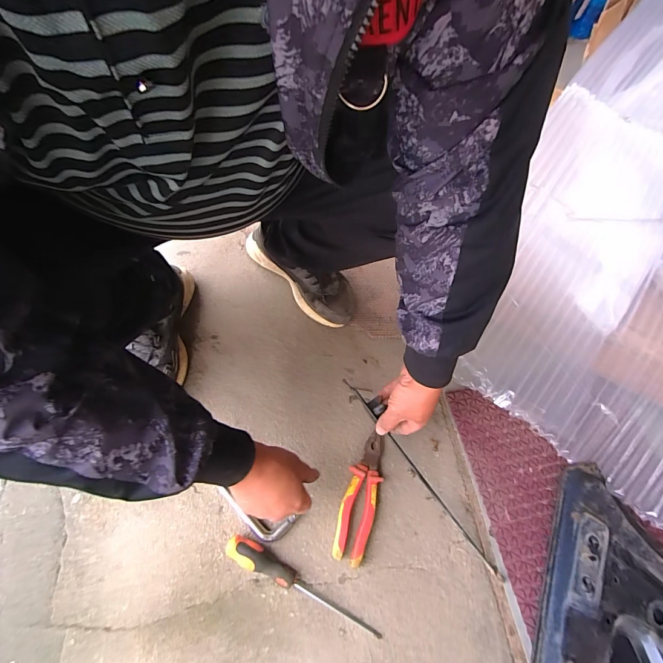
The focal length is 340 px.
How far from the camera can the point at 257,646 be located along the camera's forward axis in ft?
1.58

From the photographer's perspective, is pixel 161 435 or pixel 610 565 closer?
pixel 161 435

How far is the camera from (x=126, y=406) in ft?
0.89

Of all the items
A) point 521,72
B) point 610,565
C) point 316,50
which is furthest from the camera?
point 610,565

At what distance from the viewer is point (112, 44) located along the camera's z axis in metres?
0.15

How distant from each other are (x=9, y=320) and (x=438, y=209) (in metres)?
0.32

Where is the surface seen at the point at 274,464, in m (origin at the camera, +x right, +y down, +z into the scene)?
(-0.068, 0.158, 0.408)

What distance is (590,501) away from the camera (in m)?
0.50

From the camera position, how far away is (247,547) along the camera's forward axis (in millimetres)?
516

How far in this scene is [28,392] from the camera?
0.22m

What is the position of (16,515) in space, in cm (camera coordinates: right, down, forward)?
(-51.1, 29.8, 55.7)

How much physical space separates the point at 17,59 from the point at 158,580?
61.1cm

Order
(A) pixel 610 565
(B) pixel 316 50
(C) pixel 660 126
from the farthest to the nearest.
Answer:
(C) pixel 660 126, (A) pixel 610 565, (B) pixel 316 50

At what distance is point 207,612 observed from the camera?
1.621 ft

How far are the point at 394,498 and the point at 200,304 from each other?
531 mm

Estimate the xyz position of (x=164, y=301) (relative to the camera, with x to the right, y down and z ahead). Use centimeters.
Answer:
(-27.9, -5.0, 57.4)

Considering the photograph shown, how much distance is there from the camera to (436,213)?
0.32 meters

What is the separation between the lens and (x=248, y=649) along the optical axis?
1.571 feet

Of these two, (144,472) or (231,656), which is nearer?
(144,472)

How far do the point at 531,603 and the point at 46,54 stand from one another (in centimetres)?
79.0

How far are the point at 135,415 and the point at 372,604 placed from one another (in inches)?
18.70

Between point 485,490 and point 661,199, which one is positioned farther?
point 661,199

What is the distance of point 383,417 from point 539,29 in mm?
443
